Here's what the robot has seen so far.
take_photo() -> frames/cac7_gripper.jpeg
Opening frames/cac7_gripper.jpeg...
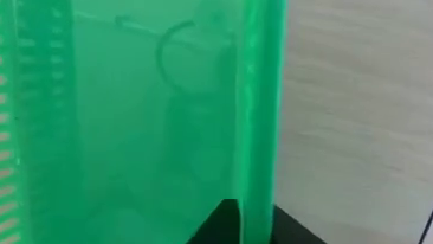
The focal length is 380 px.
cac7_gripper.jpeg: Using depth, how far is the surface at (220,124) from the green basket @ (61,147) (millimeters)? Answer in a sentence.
Measured in 3D, the distance from the surface at (220,124) to the green basket @ (61,147) is 81 mm.
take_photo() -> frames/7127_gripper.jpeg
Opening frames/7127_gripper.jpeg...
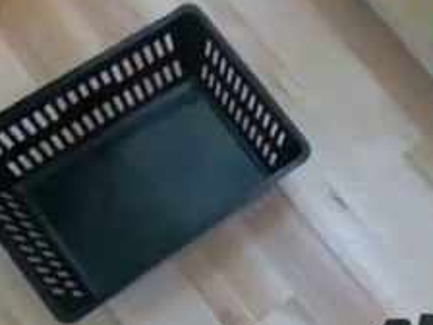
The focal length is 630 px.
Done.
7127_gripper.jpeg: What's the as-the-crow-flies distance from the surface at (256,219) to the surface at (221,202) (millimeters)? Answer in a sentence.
The Euclidean distance from the surface at (256,219) to the surface at (221,202) measures 23 mm.
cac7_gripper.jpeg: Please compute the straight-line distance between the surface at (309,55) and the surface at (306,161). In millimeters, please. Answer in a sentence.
The vector from the surface at (309,55) to the surface at (306,161) has a length of 50 mm.
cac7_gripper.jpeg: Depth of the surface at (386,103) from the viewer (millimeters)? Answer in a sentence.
The scene depth at the surface at (386,103) is 176 mm.
